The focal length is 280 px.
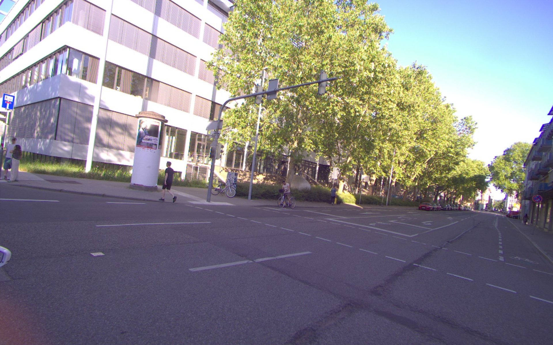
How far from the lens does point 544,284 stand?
268 inches

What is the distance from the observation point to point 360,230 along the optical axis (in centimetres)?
1145

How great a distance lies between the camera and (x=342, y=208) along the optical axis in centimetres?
2405

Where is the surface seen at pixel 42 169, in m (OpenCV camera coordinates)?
(-13.51, -0.62, 16.30)

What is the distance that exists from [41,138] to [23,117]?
7.23m

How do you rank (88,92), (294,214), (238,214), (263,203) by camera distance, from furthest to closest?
(88,92) > (263,203) > (294,214) > (238,214)

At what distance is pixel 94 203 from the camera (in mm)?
9471

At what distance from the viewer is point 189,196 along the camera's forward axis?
16.1m

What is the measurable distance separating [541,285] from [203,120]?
97.0ft

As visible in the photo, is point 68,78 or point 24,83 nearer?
point 68,78

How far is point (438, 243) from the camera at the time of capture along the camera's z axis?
11123 millimetres

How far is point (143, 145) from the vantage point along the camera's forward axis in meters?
15.3

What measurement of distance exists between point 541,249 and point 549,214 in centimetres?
2339

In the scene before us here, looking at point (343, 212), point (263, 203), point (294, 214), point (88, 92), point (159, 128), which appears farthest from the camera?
point (88, 92)

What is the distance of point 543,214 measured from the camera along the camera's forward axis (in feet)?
113

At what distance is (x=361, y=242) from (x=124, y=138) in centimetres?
2343

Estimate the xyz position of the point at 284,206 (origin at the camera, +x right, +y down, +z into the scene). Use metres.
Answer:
(0.43, 1.70, 18.88)

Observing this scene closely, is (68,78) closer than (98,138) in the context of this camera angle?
Yes

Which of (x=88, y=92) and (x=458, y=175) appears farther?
(x=458, y=175)

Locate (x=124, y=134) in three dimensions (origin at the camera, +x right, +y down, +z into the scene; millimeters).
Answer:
(-13446, -3824, 24970)

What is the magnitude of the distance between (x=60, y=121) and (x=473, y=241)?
27566 mm

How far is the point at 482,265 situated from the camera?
7.98m

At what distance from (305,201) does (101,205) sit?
1749cm
